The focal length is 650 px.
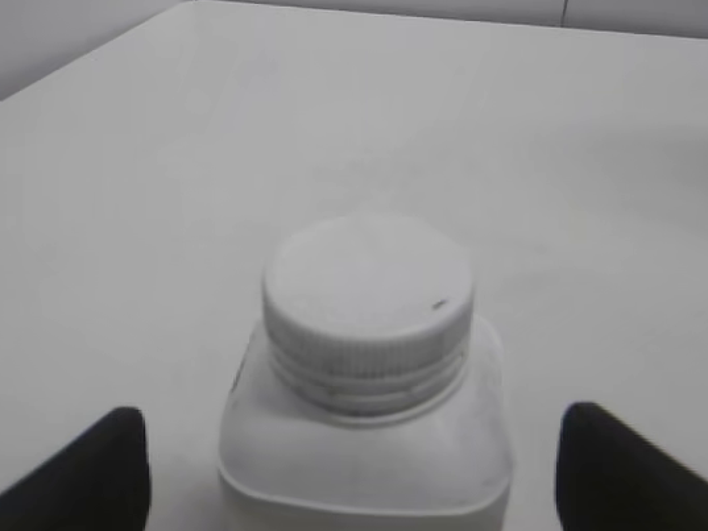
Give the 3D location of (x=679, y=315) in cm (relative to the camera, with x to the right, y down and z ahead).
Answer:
(14.2, 2.2, 28.8)

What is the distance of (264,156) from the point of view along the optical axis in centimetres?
39.7

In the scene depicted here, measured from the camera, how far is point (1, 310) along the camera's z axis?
0.936ft

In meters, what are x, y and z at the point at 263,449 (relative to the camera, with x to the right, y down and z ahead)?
(-0.017, 0.034, 0.118)

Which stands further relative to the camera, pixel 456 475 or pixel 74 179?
pixel 74 179

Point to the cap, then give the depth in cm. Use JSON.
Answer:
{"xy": [365, 307], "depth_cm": 11.2}

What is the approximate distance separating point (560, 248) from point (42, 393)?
24.2 centimetres

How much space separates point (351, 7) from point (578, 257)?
0.426m

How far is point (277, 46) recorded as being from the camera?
53.7 cm

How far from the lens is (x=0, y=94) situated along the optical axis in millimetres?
481

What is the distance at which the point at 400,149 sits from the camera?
0.404 m

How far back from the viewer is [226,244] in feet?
1.066

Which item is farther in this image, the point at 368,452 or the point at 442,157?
the point at 442,157

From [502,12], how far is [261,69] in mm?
253

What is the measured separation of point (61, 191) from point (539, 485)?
0.290 meters

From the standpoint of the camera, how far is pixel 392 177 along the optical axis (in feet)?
1.239

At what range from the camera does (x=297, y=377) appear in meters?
0.113

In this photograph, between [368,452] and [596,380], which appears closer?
[368,452]
